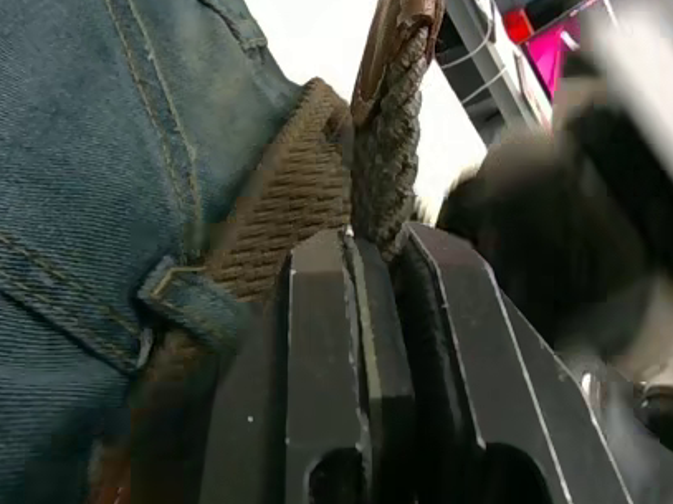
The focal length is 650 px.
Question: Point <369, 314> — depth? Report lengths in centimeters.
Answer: About 7.0 cm

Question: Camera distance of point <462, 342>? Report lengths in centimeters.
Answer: About 6.4 cm

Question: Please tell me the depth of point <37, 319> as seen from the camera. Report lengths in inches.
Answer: About 4.5 in

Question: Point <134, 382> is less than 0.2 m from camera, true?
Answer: Yes

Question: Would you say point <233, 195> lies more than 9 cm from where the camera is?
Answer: Yes

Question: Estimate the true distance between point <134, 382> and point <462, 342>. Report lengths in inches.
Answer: About 3.2 in

